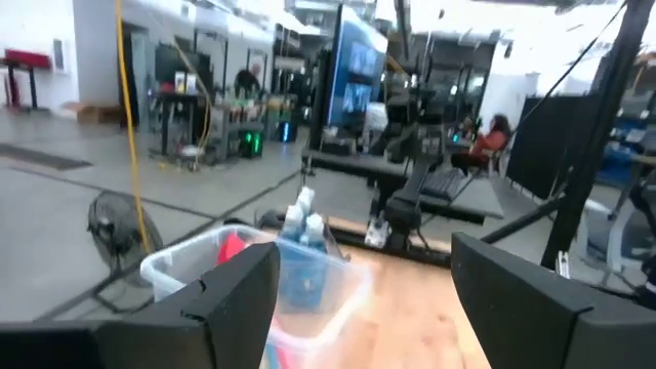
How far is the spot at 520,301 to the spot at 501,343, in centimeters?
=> 1.5 centimeters.
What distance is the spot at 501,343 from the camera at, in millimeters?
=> 79 millimeters.
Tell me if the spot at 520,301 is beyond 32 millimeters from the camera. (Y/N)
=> Y.
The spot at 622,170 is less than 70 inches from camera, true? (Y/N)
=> N.
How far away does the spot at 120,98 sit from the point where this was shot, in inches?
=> 219.5 inches.
